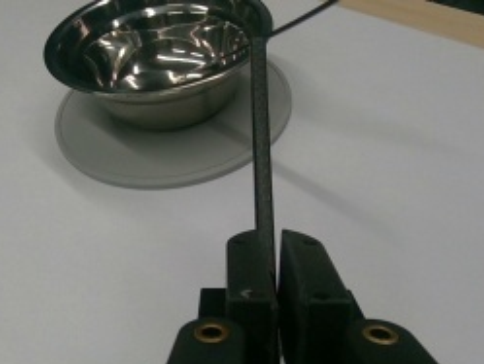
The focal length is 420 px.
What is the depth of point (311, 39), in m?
0.336
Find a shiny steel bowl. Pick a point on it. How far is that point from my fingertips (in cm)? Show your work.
Where the fingertips would meet: pixel (262, 258), depth: about 11.2 cm
Shiny steel bowl: pixel (152, 53), depth: about 30.1 cm
Forward = object depth - fingertip depth = 30.1 - 11.2 = 18.9 cm
Right of the fingertips: about -6.3 cm
Down from the fingertips: about -13.5 cm
Total distance = sqrt(forward^2 + right^2 + down^2) = sqrt(18.9^2 + (-6.3)^2 + (-13.5)^2) = 24.1 cm
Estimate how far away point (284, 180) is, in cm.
24.1
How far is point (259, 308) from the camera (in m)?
0.076
